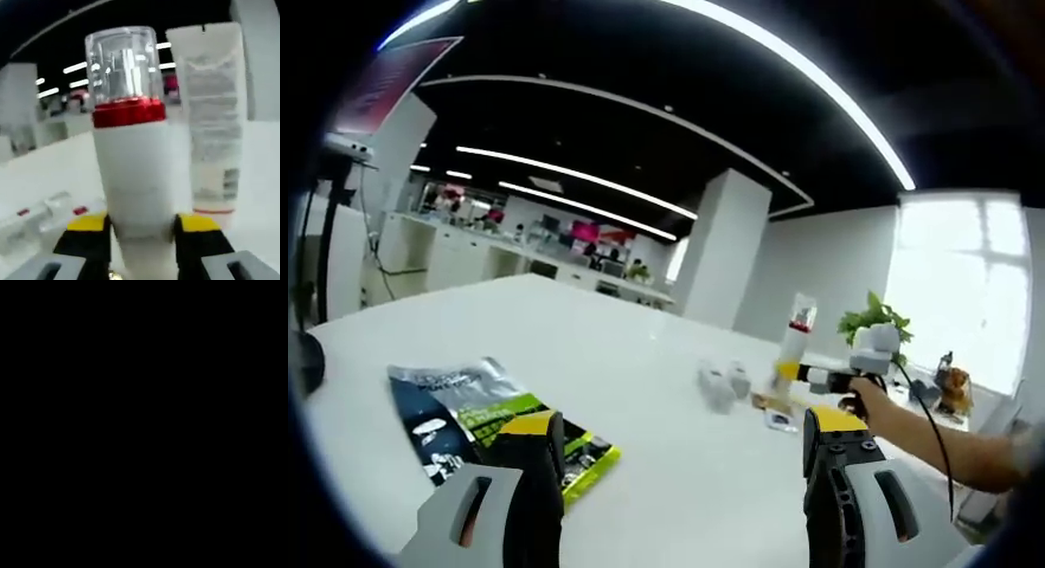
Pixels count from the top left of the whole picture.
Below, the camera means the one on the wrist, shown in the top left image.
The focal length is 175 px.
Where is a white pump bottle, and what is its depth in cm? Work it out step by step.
Pixel: (129, 163)
Opposite edges: (95, 138), (167, 129)
Span in pixels = sqrt((167 - 95)^2 + (138 - 129)^2) = 73 px
Actual span ≈ 3.7 cm
Depth = focal length * actual span / span in pixels = 175 * 3.7 / 73 = 8.9 cm
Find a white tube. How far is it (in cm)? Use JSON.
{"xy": [209, 117], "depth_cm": 12.0}
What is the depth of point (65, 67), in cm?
472.6
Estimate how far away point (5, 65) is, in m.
3.262
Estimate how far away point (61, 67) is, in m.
4.706
